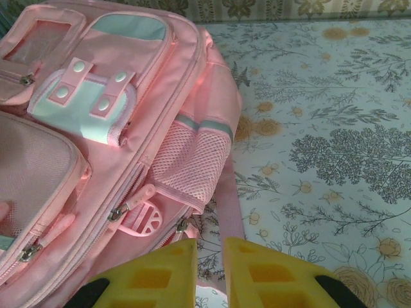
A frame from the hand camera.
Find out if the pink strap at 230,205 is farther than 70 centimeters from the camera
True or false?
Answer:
false
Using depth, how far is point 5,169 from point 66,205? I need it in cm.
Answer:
7.3 centimeters
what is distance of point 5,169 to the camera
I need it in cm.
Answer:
22.5 centimeters
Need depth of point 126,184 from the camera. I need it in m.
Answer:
0.219 meters
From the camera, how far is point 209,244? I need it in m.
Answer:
0.264 meters
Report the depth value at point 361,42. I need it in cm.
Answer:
41.3 centimeters
